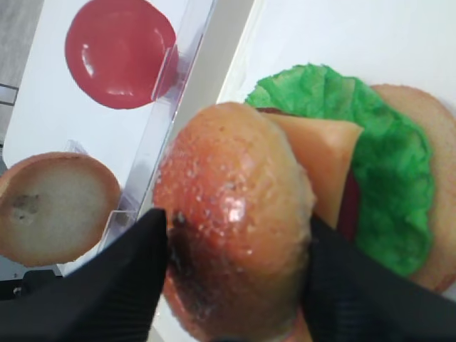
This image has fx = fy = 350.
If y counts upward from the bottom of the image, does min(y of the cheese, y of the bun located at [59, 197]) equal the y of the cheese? No
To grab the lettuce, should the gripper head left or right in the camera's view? Right
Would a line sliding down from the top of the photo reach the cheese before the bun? Yes
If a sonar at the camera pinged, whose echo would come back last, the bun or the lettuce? The bun
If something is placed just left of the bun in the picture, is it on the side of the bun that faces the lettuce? No
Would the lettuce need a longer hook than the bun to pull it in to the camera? No
